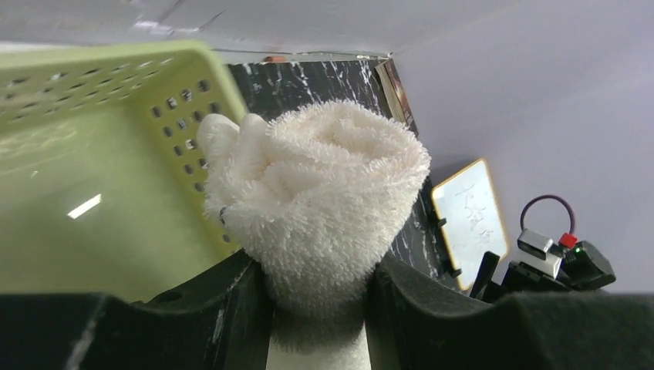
Q: Depth order question: does pixel (153, 52) come after pixel (591, 124) going away from the camera?
[1] No
[2] Yes
A: [1]
Q: What's the depth of pixel (400, 215) in this frame?
[1] 2.2 inches
[2] 3.7 inches
A: [2]
Q: Please give distance of pixel (67, 272) from pixel (400, 215).
[1] 7.4 inches
[2] 10.8 inches
A: [1]
